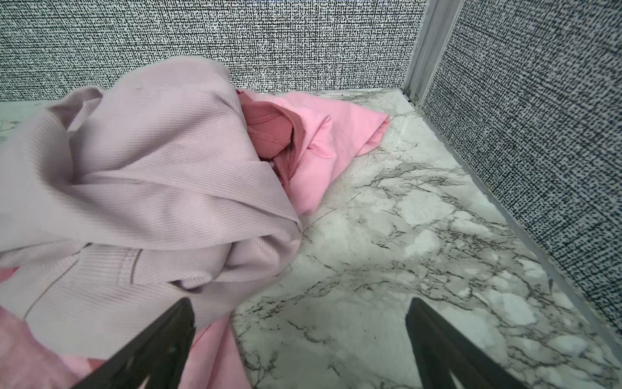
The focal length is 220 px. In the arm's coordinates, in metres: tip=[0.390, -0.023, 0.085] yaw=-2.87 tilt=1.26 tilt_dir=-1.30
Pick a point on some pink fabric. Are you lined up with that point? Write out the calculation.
Pink fabric: pixel (346, 128)
Spot straight below the gripper: (300, 350)
Gap right in the image ~ 0.058 m
Gap up in the image ~ 0.203 m
Image right, in the arm's axes = (cos(yaw), sin(yaw)) = (cos(-2.87), sin(-2.87)) = (-0.963, -0.268)
Image up, in the arm's axes = (-sin(yaw), cos(yaw)) = (0.268, -0.963)
Move = gap right * image right + gap up * image up = 0.058 * (-0.963, -0.268) + 0.203 * (0.268, -0.963) = (-0.001, -0.211) m
Goal = tip + move = (0.390, -0.023) + (-0.001, -0.211) = (0.389, -0.234) m
Distance to move = sqrt((-0.001)**2 + (-0.211)**2) = 0.211 m
Lined up (within 0.02 m)? 0.211 >= 0.02, so no
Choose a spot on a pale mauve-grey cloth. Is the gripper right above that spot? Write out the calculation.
Pale mauve-grey cloth: pixel (147, 212)
Spot straight below the gripper: (300, 350)
Gap right in the image ~ -0.082 m
Gap up in the image ~ 0.044 m
Image right, in the arm's axes = (cos(yaw), sin(yaw)) = (cos(-2.87), sin(-2.87)) = (-0.963, -0.268)
Image up, in the arm's axes = (-sin(yaw), cos(yaw)) = (0.268, -0.963)
Move = gap right * image right + gap up * image up = -0.082 * (-0.963, -0.268) + 0.044 * (0.268, -0.963) = (0.091, -0.020) m
Goal = tip + move = (0.390, -0.023) + (0.091, -0.020) = (0.481, -0.043) m
Distance to move = sqrt(0.091**2 + (-0.020)**2) = 0.093 m
Lined up (within 0.02 m)? 0.093 >= 0.02, so no
